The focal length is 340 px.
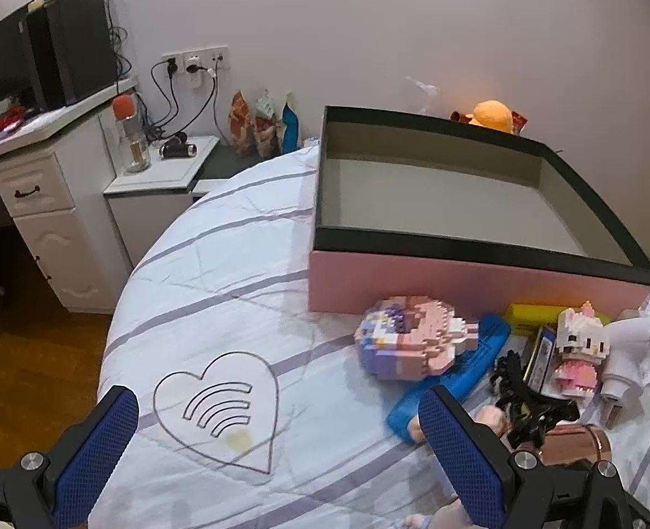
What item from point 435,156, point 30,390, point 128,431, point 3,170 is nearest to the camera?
point 128,431

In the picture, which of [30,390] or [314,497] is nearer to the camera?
[314,497]

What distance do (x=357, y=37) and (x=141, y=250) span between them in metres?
1.044

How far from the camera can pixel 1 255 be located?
1276 millimetres

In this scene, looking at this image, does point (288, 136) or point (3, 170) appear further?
point (288, 136)

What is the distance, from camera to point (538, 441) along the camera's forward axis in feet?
0.351

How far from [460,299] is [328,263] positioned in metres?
0.086

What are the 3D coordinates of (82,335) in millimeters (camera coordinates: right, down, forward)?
(-877, 249, 981)

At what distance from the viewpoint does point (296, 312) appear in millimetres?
198

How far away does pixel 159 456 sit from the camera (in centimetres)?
12.4

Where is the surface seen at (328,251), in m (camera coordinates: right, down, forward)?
(0.002, -0.007, 0.175)

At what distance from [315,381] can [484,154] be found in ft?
1.147

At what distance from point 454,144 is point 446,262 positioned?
251mm

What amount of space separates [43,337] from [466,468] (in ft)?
4.680

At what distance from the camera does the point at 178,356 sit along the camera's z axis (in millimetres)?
167

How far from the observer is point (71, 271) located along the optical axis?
898mm

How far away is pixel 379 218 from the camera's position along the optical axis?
27.6 centimetres

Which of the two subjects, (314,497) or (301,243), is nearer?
(314,497)

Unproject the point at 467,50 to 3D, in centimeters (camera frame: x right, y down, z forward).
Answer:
(52.6, -75.0, 94.4)

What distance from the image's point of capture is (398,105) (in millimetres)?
1096

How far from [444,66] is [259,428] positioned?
1237 millimetres

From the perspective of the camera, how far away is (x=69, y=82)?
0.673m

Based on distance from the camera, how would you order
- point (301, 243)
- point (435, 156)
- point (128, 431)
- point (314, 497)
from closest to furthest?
point (128, 431), point (314, 497), point (301, 243), point (435, 156)
